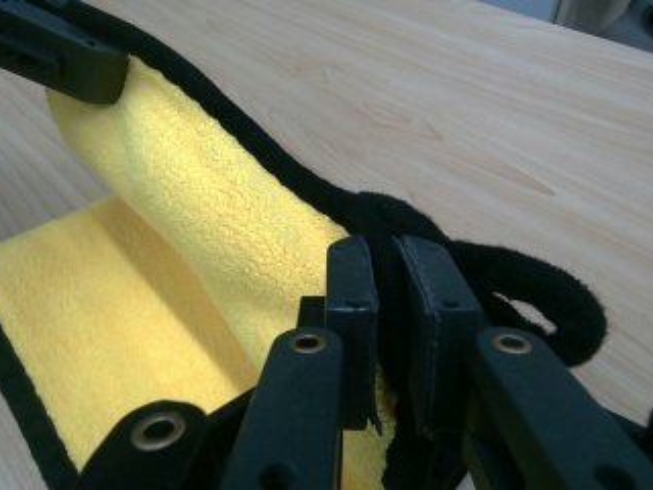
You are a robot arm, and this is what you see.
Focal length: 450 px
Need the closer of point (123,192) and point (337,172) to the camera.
Point (123,192).
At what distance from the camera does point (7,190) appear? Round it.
26 centimeters.
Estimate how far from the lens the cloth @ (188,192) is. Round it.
15 centimeters.
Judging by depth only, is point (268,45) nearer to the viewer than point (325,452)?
No.
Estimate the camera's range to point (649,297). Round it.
18 centimeters.
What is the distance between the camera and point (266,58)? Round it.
34 centimeters.
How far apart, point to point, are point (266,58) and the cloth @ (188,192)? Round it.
23 centimeters.
